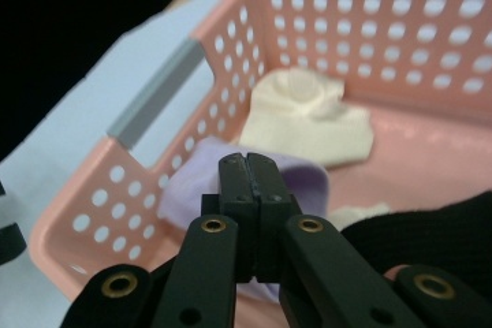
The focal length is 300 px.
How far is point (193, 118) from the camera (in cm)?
19.3
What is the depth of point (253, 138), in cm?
20.1
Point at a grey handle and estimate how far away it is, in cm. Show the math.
Location: (155, 96)
Opposite edges: (147, 84), (169, 100)
Size in pixels = sqrt((169 - 147)^2 + (100 - 84)^2) = 27 px
Physical size ≈ 1.5 cm
Depth = focal length * physical size / size in pixels = 300 * 1.5 / 27 = 16.7 cm
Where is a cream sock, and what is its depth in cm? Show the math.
Location: (304, 116)
Opposite edges: (251, 101), (371, 132)
Size in pixels = sqrt((371 - 251)^2 + (132 - 101)^2) = 124 px
Physical size ≈ 8.5 cm
Depth = focal length * physical size / size in pixels = 300 * 8.5 / 124 = 20.6 cm
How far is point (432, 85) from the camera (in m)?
0.18
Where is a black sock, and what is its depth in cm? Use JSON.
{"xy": [438, 231], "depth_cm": 11.2}
